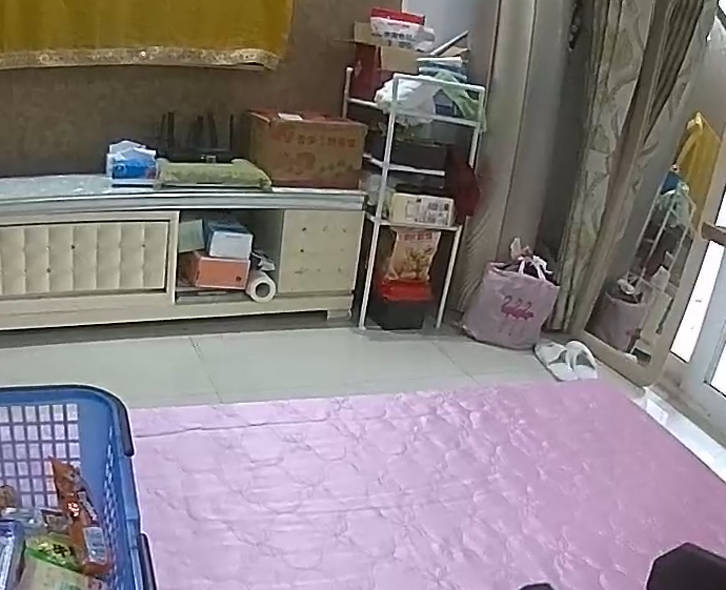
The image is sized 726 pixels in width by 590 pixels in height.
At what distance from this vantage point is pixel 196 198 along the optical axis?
1.656 metres

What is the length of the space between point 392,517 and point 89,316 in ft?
4.349

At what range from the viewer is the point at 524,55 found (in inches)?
74.99

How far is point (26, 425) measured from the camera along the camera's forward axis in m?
0.423

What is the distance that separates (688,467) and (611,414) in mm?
137

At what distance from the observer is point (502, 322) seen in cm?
203.3

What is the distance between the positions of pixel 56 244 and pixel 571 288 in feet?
5.439

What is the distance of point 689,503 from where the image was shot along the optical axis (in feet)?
2.170

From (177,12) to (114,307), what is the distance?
88.0 cm

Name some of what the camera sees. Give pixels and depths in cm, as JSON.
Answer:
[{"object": "snacks", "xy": [24, 563], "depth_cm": 34.9}, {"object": "blue basket", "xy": [3, 426], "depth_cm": 41.5}]

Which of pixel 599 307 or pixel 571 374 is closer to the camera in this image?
pixel 571 374

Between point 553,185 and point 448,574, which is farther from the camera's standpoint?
point 553,185

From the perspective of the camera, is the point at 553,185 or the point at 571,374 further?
the point at 553,185

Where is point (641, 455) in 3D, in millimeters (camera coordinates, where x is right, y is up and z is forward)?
(358, -185, 743)

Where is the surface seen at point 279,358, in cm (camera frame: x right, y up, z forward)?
(-22.4, -17.0, 172.2)

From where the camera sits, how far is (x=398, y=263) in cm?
198.1

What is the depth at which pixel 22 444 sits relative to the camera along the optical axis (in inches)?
16.69

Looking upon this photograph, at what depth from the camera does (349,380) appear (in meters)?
1.682
